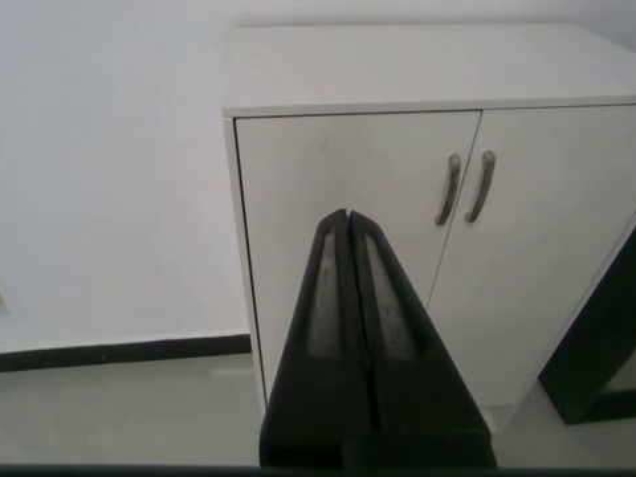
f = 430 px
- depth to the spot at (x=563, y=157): 20.3 in.
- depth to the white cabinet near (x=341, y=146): 18.0 in.
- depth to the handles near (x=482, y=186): 20.3 in.
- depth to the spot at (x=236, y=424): 40.2 in.
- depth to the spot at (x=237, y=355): 45.1 in.
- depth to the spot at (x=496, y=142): 19.2 in.
